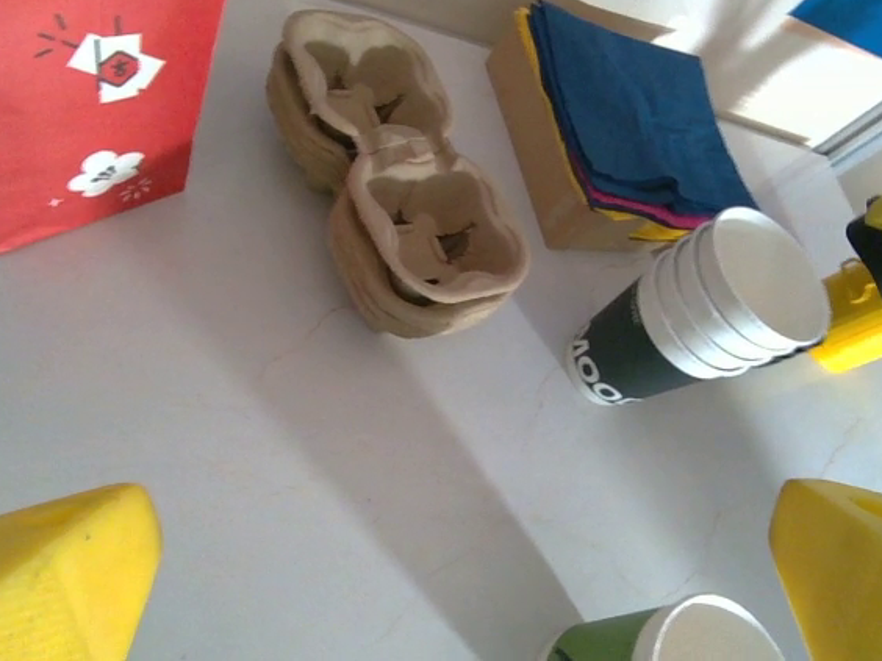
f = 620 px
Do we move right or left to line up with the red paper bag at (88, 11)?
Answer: Left.
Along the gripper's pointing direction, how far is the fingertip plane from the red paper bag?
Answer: 18 centimetres.
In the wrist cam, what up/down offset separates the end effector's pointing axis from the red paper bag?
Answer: 7 centimetres up.
